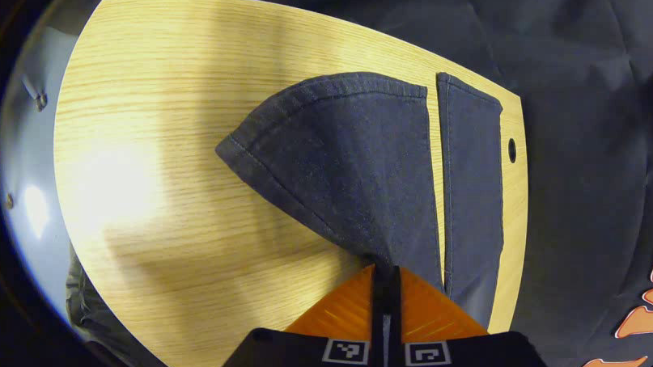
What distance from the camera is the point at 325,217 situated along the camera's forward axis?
0.185 metres

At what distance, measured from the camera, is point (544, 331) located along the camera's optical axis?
473 mm

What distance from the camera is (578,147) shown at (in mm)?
409

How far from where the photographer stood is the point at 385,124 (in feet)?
0.707

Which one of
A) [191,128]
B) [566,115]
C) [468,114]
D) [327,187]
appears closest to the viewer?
[191,128]

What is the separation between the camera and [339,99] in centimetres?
18.2

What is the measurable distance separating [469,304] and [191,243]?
424mm

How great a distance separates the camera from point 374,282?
0.125 metres

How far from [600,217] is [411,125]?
61.4 centimetres

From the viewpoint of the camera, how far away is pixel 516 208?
1.617 ft

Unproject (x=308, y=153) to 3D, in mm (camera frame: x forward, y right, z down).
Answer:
(174, -12, -23)

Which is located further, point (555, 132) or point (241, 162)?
point (555, 132)

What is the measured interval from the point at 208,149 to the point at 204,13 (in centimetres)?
10.6

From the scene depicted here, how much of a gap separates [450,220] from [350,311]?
251mm

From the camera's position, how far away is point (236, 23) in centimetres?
14.0

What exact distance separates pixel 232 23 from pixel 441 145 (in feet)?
0.862

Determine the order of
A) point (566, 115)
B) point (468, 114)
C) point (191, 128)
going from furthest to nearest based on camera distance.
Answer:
point (566, 115)
point (468, 114)
point (191, 128)

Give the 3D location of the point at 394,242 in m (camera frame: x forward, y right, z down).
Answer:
(0.225, 0.060, 0.062)

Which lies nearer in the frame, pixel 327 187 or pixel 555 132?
pixel 327 187

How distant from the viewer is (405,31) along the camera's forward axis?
60.6 cm

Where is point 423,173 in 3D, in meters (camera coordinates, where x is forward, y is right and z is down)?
(0.255, 0.101, -0.011)

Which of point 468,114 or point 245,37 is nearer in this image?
point 245,37

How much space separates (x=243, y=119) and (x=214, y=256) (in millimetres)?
99
